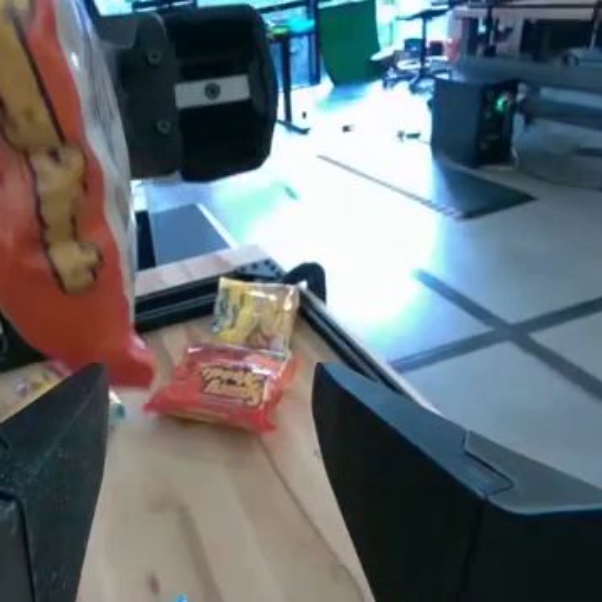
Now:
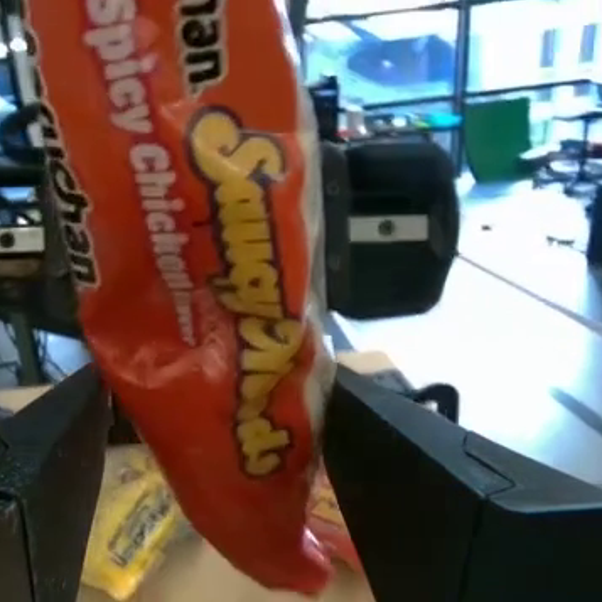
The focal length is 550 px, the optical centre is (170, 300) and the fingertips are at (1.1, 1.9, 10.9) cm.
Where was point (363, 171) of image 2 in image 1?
[185, 37]
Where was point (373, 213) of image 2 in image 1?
[198, 78]
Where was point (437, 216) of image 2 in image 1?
[255, 74]
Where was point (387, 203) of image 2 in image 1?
[211, 68]
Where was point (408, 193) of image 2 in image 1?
[229, 56]
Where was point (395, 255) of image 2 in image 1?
[222, 116]
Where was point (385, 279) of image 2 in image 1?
[216, 140]
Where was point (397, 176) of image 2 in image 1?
[216, 39]
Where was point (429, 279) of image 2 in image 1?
[255, 135]
